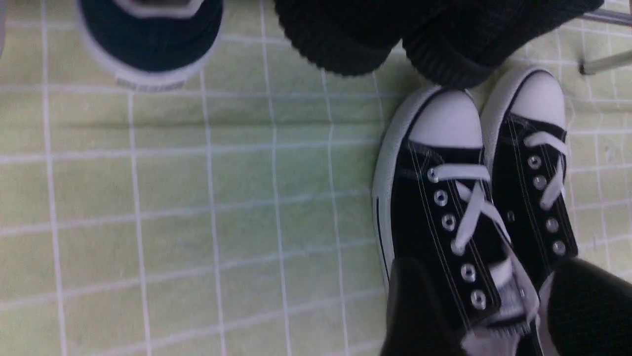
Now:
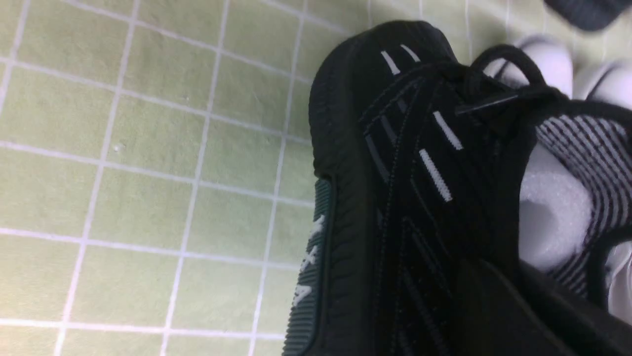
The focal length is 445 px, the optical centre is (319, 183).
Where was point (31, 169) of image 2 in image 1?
out of view
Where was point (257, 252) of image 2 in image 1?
out of view
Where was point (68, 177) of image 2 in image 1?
out of view
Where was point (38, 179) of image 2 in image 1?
out of view
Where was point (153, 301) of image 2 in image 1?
out of view
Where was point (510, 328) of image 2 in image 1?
on the gripper
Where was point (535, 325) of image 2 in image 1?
on the gripper
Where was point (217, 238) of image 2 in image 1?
out of view
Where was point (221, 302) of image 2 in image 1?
out of view
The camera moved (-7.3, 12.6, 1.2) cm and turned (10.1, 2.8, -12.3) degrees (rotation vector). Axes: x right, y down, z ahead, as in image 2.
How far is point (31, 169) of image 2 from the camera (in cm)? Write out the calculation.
In image 1: out of view, so can't triangulate
Depth by eye ≈ 23.1 cm
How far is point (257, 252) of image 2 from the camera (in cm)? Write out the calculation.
In image 1: out of view, so can't triangulate
Depth by eye ≈ 28.5 cm
